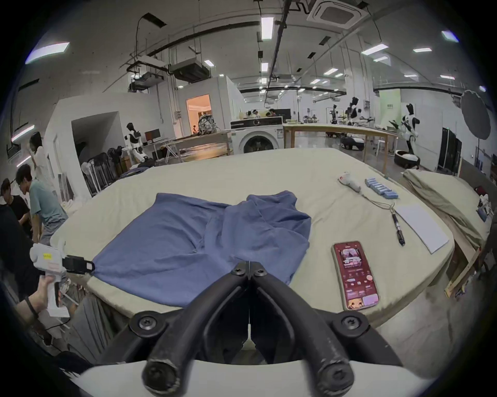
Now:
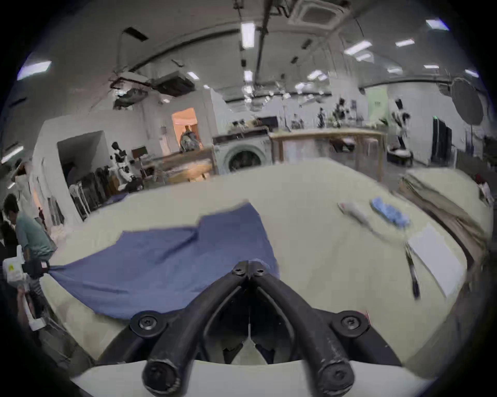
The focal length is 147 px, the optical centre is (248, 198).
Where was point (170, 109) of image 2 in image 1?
[185, 95]
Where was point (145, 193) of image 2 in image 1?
[166, 167]
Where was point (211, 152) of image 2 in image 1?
[227, 136]
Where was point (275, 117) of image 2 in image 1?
[288, 110]
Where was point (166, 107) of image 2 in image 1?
[181, 93]
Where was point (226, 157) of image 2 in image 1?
[242, 141]
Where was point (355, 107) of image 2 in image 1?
[368, 108]
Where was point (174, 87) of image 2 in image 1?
[190, 73]
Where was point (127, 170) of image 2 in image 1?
[141, 151]
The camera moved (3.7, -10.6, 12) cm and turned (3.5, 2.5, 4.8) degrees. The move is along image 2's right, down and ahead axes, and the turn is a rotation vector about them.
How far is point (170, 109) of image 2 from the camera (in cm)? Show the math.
Same point in image 1: (185, 95)
Lens distortion: too large to triangulate
Estimated depth ≈ 521.6 cm
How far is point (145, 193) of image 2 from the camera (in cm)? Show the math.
Same point in image 1: (166, 167)
Lens distortion: too large to triangulate
Estimated depth ≈ 100.3 cm
